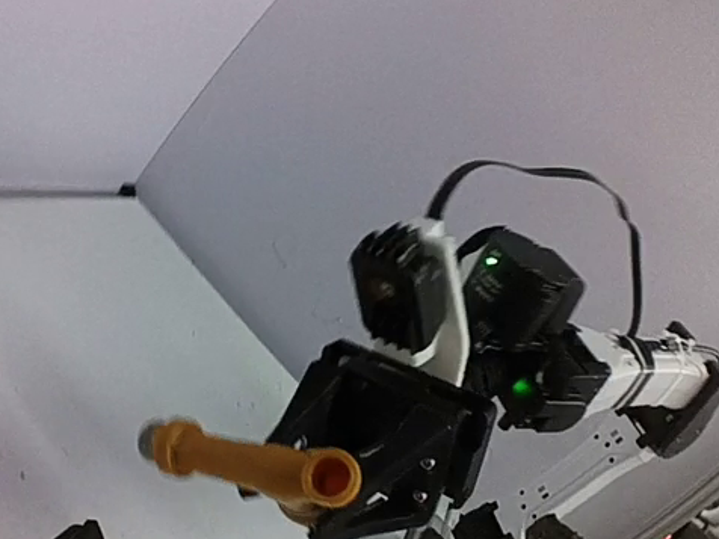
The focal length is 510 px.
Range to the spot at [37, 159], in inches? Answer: 24.7 inches
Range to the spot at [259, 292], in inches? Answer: 32.4 inches
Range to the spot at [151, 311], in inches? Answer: 25.4 inches
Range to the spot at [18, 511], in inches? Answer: 12.3 inches
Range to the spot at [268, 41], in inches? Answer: 30.9 inches
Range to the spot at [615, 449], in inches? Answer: 19.7 inches
